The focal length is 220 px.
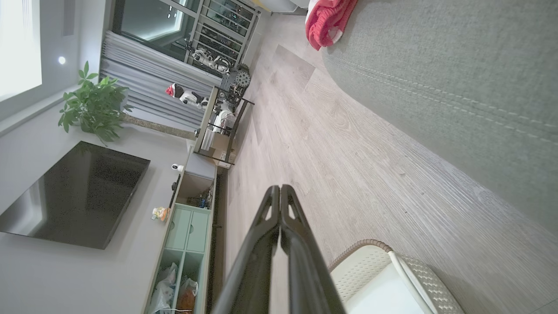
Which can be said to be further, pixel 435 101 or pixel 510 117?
pixel 435 101

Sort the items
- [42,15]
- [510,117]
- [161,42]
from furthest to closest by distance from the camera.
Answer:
[161,42], [42,15], [510,117]

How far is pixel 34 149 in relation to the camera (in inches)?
89.07

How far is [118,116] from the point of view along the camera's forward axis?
3026mm

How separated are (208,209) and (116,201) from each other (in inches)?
35.61

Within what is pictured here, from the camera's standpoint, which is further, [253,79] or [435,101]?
[253,79]

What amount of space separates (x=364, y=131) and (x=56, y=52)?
160.99 inches

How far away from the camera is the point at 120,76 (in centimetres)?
336.6

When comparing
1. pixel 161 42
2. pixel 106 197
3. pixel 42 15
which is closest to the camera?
pixel 106 197

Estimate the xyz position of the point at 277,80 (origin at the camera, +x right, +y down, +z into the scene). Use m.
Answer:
(-0.006, -0.657, 1.854)

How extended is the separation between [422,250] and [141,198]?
2.513 meters

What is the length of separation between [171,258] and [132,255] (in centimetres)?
50.4

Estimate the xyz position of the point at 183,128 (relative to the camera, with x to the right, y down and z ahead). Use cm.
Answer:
(-155.6, -47.6, 356.2)

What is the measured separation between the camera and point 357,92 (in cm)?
35.9

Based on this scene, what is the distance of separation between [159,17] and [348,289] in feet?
14.117

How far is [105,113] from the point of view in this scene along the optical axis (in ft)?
9.705

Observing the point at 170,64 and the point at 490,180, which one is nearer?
the point at 490,180

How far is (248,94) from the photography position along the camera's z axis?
2943 mm

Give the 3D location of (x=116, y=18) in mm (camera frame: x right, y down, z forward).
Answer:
(-2509, -2151, 3250)

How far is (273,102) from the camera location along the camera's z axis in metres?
1.796

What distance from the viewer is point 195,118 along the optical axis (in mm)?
3745

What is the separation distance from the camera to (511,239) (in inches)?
13.59

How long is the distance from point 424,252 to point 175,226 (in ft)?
5.609
